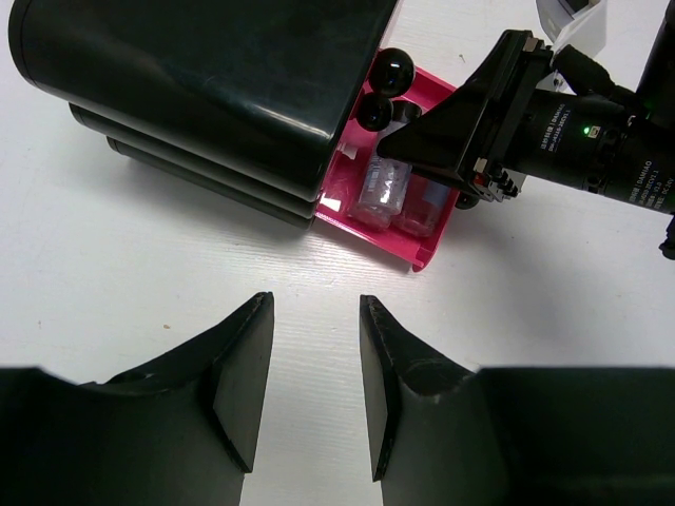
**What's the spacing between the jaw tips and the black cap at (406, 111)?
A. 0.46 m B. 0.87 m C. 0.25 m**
C

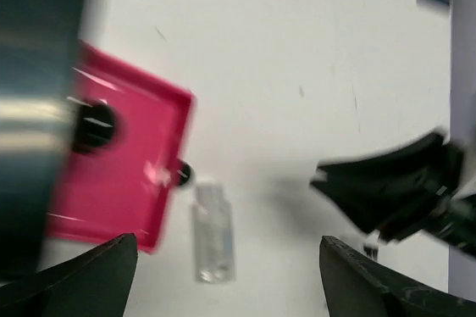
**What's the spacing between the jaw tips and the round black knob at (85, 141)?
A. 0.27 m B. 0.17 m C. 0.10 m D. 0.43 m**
B

